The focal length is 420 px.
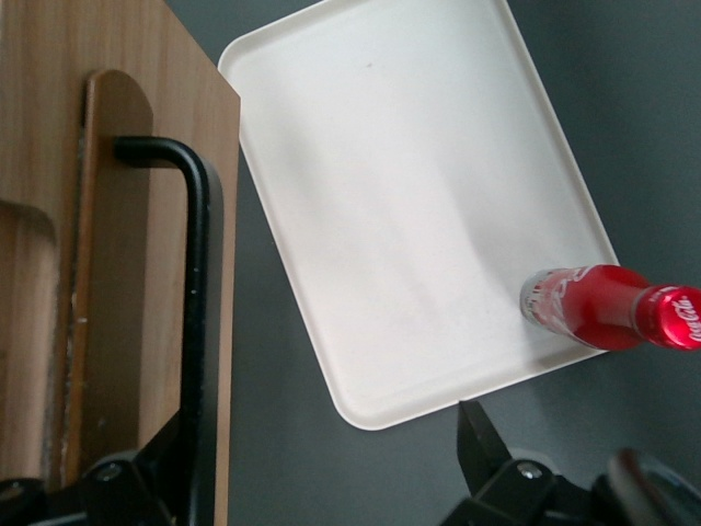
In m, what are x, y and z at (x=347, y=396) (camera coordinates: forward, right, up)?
(0.383, -0.007, -0.120)

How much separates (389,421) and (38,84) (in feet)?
1.134

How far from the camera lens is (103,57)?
134mm

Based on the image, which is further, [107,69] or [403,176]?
[403,176]

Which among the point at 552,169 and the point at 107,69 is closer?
the point at 107,69

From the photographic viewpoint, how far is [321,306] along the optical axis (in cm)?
38.7

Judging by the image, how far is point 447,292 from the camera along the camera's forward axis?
0.376 meters

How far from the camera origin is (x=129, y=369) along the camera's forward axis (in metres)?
0.141

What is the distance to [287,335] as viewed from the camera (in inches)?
15.41

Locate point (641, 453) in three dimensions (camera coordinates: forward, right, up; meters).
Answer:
(0.354, 0.242, -0.161)

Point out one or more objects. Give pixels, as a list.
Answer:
- black wire pull handle [194, 317]

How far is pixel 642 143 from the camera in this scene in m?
0.362

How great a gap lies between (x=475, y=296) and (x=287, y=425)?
0.684 ft

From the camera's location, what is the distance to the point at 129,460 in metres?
0.105

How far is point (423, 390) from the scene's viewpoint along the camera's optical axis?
37.6cm

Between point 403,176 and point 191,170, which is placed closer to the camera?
point 191,170

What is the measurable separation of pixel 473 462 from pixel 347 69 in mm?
366

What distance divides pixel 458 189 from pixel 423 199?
0.107ft
